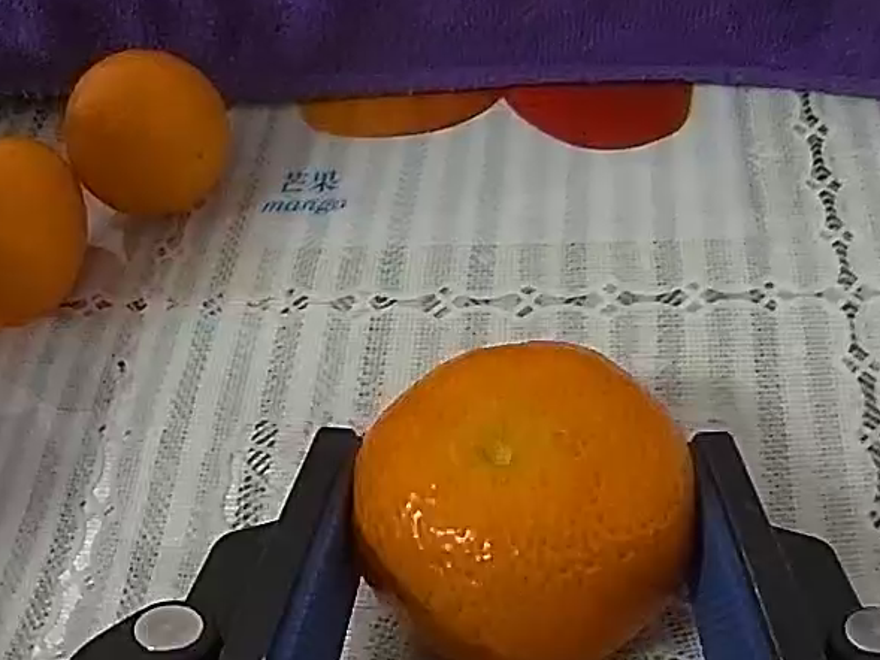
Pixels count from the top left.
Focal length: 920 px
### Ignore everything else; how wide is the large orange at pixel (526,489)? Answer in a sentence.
Measured across, the large orange at pixel (526,489) comes to 3.9 centimetres.

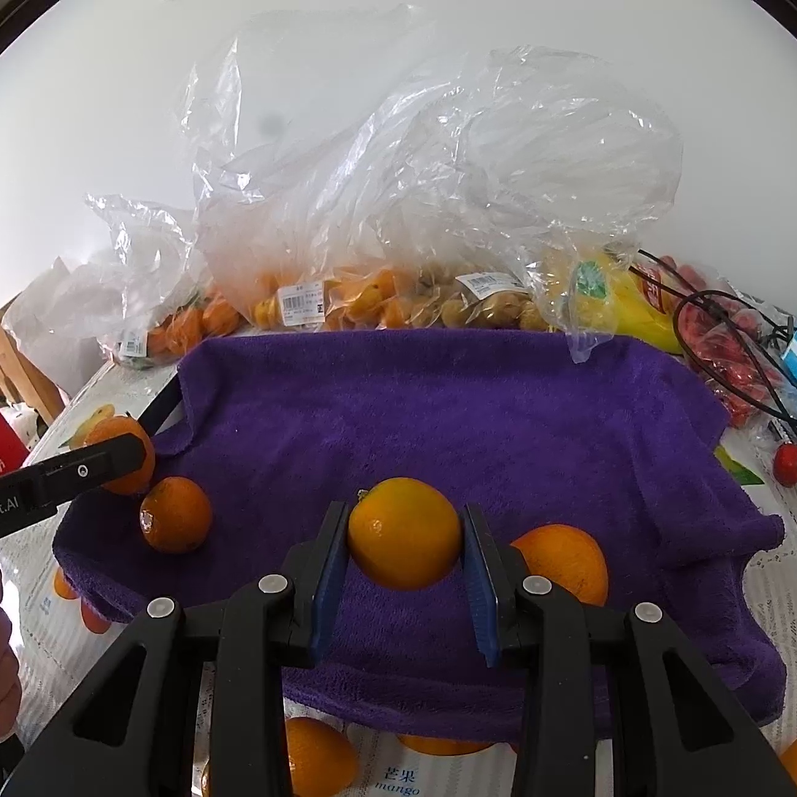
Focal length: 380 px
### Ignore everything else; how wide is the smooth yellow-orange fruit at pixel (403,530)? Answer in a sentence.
Measured across, the smooth yellow-orange fruit at pixel (403,530) comes to 3.3 centimetres.

